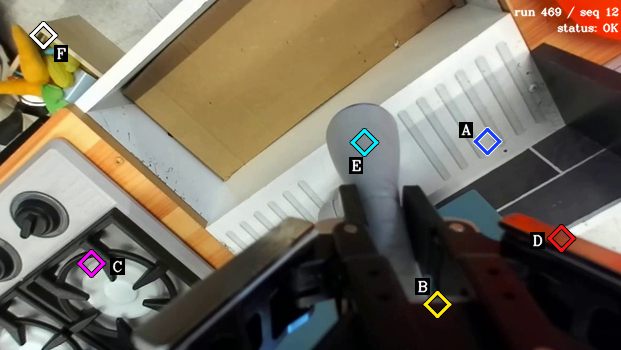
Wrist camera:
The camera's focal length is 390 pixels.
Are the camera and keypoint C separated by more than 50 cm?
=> no
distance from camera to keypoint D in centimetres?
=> That's 11 cm.
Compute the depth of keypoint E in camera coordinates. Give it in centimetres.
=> It's 18 cm away.
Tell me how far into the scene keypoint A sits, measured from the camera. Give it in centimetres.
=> Keypoint A sits about 34 cm away.
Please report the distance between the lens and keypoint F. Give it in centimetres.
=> Approximately 73 cm.
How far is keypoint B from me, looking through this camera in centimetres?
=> Roughly 9 cm.
